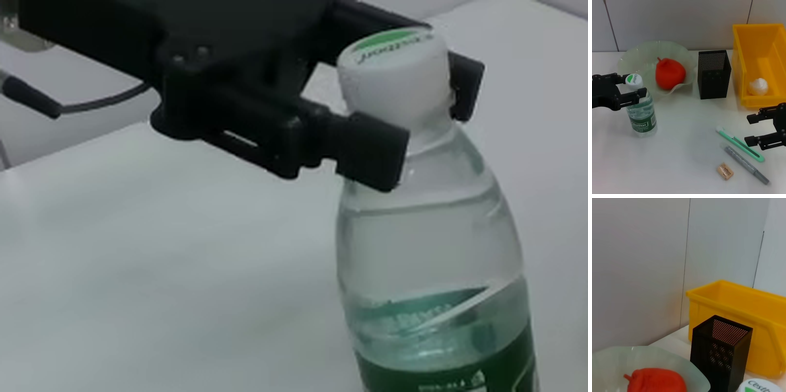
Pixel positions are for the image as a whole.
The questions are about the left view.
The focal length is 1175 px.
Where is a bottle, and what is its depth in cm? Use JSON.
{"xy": [446, 359], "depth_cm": 37.4}
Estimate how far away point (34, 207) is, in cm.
78.2
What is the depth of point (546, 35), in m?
0.814
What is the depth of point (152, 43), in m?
0.378
